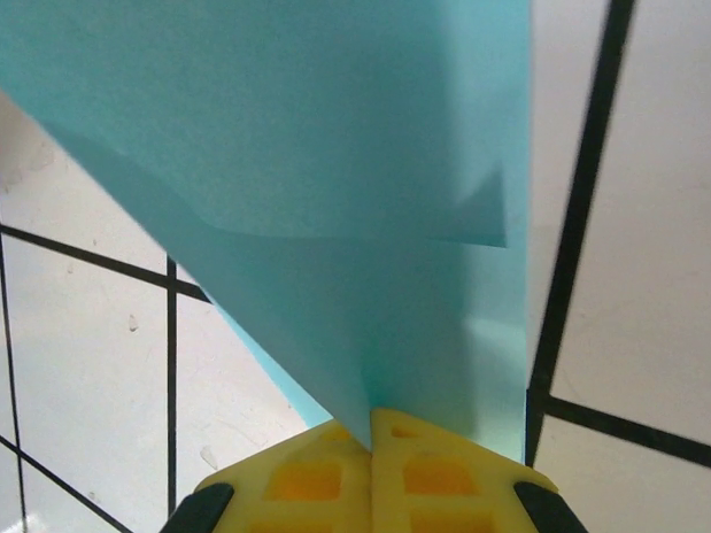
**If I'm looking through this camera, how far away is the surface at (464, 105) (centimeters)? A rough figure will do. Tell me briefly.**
The depth of the surface at (464, 105) is 8 cm.

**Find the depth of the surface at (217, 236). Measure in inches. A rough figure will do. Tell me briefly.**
Measured from the camera, the surface at (217, 236) is 5 in away.

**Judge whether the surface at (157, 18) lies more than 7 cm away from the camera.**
Yes.

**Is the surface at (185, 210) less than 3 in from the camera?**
No.

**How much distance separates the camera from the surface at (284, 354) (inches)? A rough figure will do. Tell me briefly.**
From where the picture was taken, the surface at (284, 354) is about 4 in away.

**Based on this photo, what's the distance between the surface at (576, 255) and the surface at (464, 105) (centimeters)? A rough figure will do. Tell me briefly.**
The Euclidean distance from the surface at (576, 255) to the surface at (464, 105) measures 3 cm.

